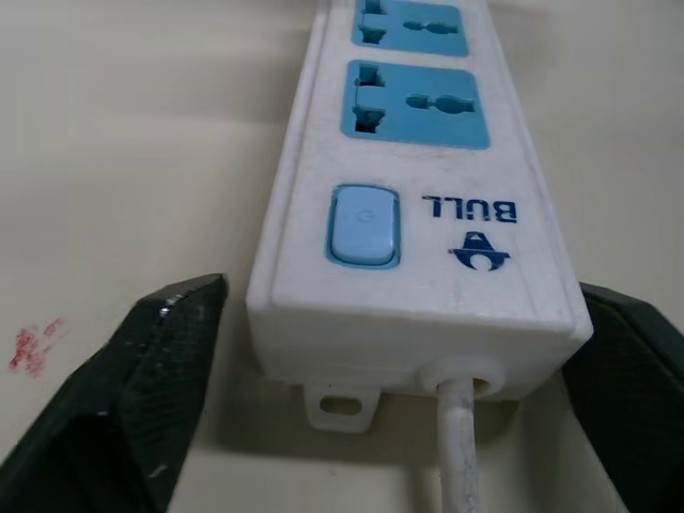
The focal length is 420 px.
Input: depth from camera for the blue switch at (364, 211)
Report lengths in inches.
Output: Approximately 3.0in.
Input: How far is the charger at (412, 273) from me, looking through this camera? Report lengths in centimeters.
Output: The charger at (412, 273) sits about 7.0cm away.
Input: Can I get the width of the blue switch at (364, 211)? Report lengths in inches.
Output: Something like 0.5in.
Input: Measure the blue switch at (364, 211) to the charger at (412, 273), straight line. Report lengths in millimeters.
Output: Close to 15mm.
